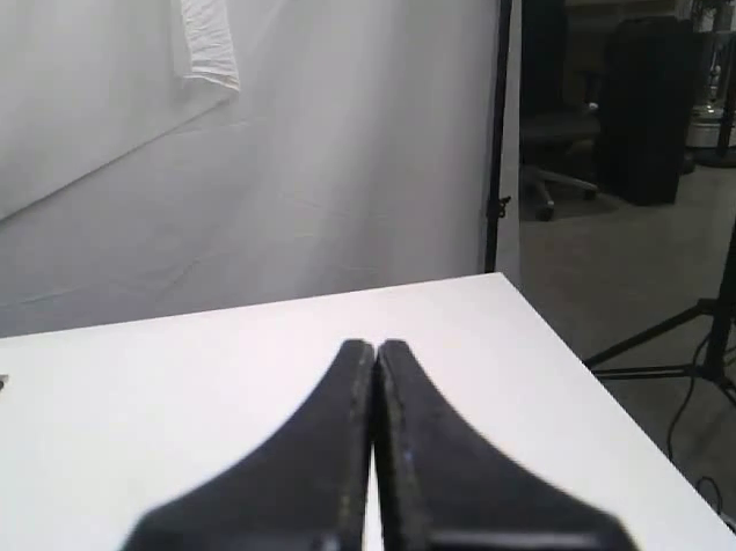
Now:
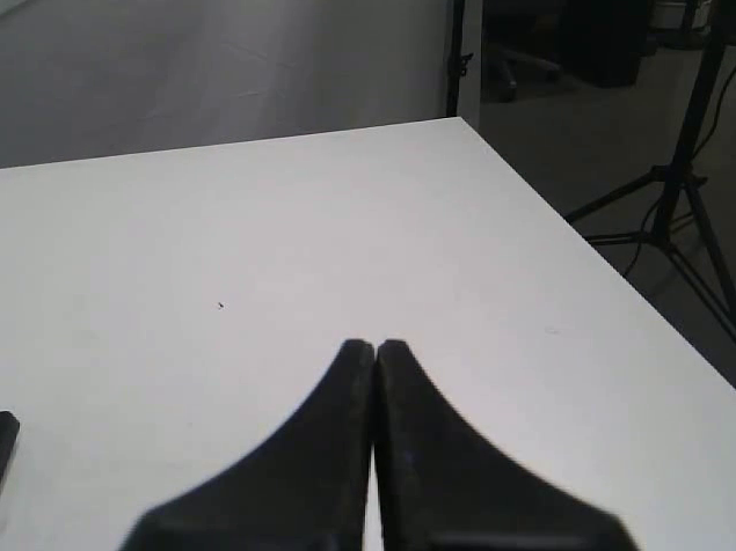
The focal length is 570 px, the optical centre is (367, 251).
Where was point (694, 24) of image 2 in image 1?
[731, 143]
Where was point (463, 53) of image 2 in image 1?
[501, 196]
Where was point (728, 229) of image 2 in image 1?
out of view
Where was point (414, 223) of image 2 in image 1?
[460, 396]
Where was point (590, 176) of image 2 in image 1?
[636, 297]
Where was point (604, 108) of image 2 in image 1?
[645, 226]
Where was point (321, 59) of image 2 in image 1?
[367, 204]
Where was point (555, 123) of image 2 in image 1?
[596, 242]
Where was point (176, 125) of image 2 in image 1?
[232, 267]
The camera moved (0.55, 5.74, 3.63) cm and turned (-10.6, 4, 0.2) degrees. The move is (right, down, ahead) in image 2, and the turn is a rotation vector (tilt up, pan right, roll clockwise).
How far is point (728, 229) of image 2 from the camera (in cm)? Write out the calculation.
In image 1: out of view, so can't triangulate
Depth ~ 198.0 cm
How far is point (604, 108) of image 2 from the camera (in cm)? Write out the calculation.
In image 1: (645, 226)
Lens distortion: small
Corrected for the turn = (645, 226) rotated by (10.6, -4, -0.2) degrees = (603, 120)
Shift in y = 120 - 108 = 12 px
Pixels from centre = 120 - 251 = -131 px
Depth = (focal length * move down - pixels from centre * move ahead) / shift = (570 * 5.74 - (-131) * 3.63) / 12 = (3271.8 - (-475.53)) / 12 = 3747.33 / 12 = 312.3 cm
